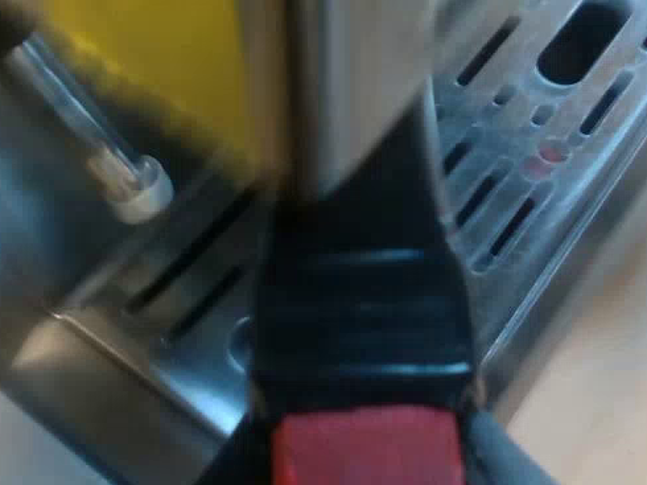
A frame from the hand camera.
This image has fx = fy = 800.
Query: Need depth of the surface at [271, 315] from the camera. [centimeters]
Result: I'd estimate 8.7 cm.
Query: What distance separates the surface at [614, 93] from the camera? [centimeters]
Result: It's 31.1 cm away.
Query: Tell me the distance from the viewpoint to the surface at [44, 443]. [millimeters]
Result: It's roughly 245 mm from the lens.
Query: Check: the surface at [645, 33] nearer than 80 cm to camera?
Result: Yes.
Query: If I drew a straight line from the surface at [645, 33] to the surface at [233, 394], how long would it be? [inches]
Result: Looks like 8.7 in.
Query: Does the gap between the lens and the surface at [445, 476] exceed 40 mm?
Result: Yes.
